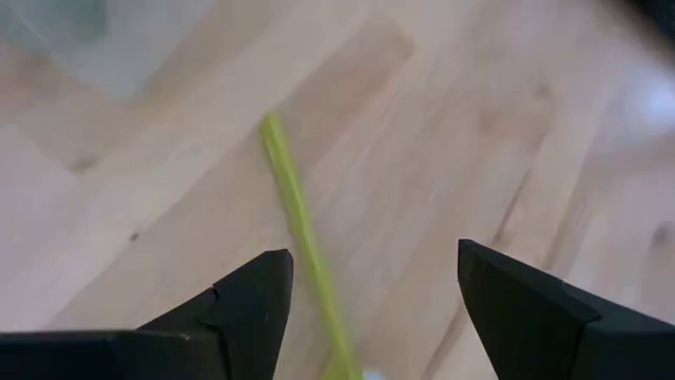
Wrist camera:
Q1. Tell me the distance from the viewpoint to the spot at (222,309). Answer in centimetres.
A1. 6.5cm.

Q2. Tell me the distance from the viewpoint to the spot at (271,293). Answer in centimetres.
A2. 8.3cm.

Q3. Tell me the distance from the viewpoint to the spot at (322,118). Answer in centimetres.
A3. 25.8cm.

